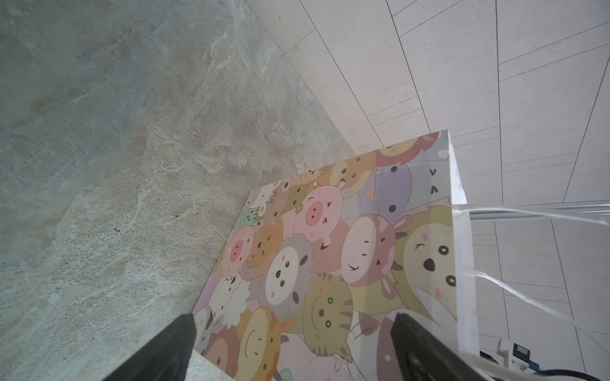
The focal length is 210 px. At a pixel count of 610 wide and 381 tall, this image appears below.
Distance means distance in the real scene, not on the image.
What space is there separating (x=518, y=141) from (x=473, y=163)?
0.111m

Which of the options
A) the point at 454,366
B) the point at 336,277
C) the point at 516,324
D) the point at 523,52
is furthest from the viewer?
the point at 516,324

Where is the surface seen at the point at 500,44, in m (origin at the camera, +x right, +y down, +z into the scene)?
(0.369, -0.266, 0.381)

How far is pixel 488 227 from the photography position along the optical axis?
0.802 meters

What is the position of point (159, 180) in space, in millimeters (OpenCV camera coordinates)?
(-164, -26, 256)

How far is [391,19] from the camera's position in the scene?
39.3 cm

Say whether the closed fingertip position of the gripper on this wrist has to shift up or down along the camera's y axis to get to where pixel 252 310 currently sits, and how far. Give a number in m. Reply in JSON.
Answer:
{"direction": "down", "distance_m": 0.045}

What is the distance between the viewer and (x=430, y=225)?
13.7cm

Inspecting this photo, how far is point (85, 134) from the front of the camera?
0.212 metres

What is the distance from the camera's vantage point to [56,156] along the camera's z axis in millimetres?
196

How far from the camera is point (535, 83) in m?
0.419

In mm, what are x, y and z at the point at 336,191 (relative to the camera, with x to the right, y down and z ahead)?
(41, -10, 211)

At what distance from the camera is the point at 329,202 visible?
20.9 centimetres

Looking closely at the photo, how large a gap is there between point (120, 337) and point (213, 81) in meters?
0.324

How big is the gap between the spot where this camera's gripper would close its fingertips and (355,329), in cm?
6.5

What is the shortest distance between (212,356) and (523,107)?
71.4cm

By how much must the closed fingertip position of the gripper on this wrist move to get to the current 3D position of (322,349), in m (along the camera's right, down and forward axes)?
(0.019, 0.042, 0.050)

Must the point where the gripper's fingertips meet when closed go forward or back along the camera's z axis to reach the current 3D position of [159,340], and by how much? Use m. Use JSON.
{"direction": "back", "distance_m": 0.021}

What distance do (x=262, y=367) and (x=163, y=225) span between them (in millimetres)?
186

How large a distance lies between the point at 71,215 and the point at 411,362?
0.285 meters

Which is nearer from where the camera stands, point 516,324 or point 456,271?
point 456,271

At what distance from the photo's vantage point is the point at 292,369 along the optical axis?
0.150m

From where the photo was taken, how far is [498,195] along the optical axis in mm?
722

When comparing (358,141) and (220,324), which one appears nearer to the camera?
(220,324)

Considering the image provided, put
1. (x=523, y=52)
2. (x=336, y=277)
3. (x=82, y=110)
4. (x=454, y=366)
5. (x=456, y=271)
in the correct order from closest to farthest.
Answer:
(x=454, y=366), (x=456, y=271), (x=336, y=277), (x=82, y=110), (x=523, y=52)

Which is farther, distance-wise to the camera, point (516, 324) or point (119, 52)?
point (516, 324)

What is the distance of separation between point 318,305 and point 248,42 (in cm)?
42.4
